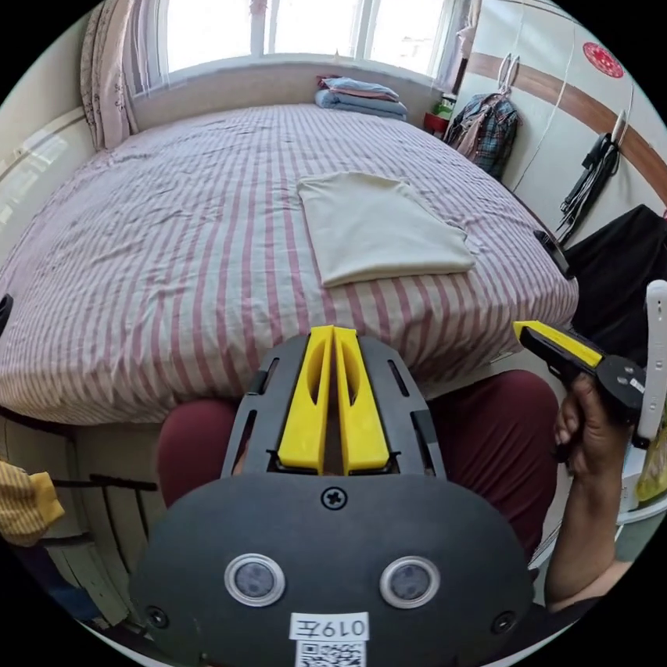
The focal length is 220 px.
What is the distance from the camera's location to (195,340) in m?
0.338

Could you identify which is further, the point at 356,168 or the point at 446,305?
the point at 356,168

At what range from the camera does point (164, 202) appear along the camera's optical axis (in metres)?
0.532

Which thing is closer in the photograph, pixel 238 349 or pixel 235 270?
pixel 238 349

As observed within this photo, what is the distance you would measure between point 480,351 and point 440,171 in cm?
85.0

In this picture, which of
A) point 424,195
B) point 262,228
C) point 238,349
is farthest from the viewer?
point 424,195

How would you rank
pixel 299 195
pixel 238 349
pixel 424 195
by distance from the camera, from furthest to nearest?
1. pixel 424 195
2. pixel 299 195
3. pixel 238 349

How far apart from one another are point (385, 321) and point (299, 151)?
87.1 cm

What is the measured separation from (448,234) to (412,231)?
0.090 m

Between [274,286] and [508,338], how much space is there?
0.638 meters

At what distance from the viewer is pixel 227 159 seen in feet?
2.267

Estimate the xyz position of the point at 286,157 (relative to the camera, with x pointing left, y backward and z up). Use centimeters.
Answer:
(18.3, -69.8, 70.1)

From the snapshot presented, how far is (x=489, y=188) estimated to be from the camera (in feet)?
2.568

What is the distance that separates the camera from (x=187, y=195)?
1.805 feet

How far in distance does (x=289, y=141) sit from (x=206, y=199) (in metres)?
0.600

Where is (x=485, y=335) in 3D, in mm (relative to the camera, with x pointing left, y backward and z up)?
(-374, -470, -8)

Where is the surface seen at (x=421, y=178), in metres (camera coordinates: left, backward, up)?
(-0.361, -0.715, 0.617)

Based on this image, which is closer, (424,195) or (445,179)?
(424,195)

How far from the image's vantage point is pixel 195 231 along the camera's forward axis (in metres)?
0.464

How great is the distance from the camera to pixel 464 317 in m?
0.425

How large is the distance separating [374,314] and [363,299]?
3.5 centimetres

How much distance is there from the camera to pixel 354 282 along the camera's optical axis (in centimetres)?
40.2

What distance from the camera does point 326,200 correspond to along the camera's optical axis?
516mm
